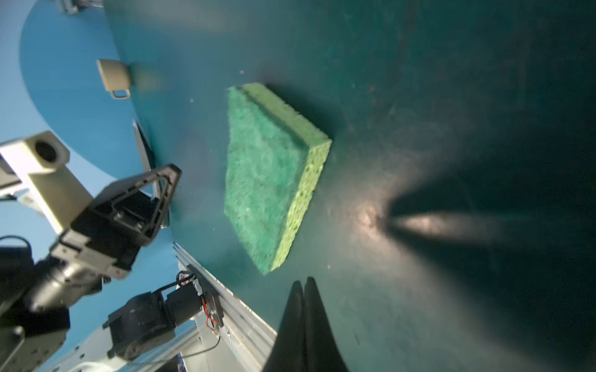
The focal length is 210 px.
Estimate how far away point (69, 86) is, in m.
0.56
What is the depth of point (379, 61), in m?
0.09
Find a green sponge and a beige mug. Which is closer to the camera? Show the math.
Green sponge: pixel (278, 150), depth ≈ 11.4 cm
Beige mug: pixel (115, 74), depth ≈ 48.7 cm
Depths: 11.4 < 48.7
Closer to the camera: green sponge
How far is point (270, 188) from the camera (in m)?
0.13
